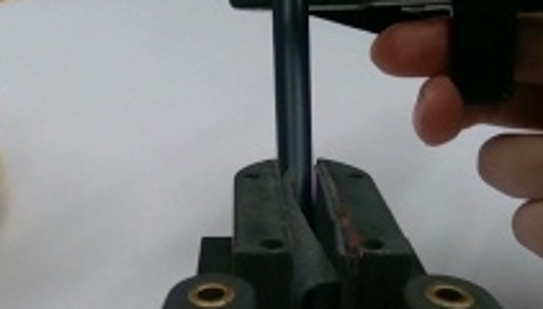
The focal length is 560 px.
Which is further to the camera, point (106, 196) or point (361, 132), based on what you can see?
point (361, 132)

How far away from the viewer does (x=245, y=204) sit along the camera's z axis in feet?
0.296

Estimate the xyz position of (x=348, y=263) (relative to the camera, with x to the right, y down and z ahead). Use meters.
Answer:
(0.011, 0.015, 0.078)

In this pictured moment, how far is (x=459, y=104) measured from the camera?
0.176m

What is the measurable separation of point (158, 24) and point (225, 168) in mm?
213

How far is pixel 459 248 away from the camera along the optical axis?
0.248 metres

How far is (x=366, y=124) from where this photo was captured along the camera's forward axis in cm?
34.0

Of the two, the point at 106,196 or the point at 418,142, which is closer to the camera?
the point at 106,196

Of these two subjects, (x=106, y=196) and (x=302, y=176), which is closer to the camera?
(x=302, y=176)

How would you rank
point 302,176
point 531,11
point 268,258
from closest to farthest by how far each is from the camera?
point 268,258
point 302,176
point 531,11

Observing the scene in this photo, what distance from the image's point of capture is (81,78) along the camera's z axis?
0.346 meters

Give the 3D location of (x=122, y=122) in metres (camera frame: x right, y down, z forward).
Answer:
(-0.083, -0.018, 0.306)

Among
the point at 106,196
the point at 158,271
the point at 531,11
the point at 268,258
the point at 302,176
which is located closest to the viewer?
the point at 268,258

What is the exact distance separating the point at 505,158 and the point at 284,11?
0.103 m

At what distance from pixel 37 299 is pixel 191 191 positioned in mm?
88

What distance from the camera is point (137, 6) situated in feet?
1.572

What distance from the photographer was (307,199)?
0.331ft

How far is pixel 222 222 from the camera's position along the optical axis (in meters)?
0.242

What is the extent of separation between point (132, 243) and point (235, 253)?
156mm

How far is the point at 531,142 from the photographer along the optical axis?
0.168m

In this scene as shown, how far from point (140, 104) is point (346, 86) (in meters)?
0.141

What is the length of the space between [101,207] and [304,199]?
161 millimetres

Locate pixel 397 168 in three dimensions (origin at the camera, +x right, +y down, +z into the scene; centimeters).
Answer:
(6.7, 0.8, 30.1)
